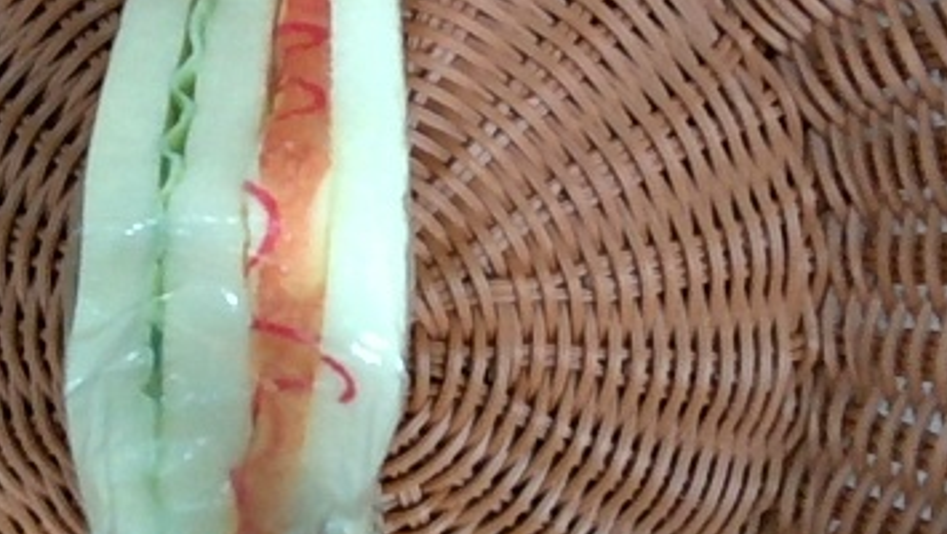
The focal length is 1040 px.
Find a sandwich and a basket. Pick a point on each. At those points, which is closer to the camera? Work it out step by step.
Sandwich: pixel (238, 324), depth ~ 13.6 cm
Basket: pixel (766, 84), depth ~ 21.3 cm
Comparison: 13.6 < 21.3
Closer: sandwich
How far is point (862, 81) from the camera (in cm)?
19.5
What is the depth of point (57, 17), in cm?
21.1
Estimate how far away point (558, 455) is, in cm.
22.3
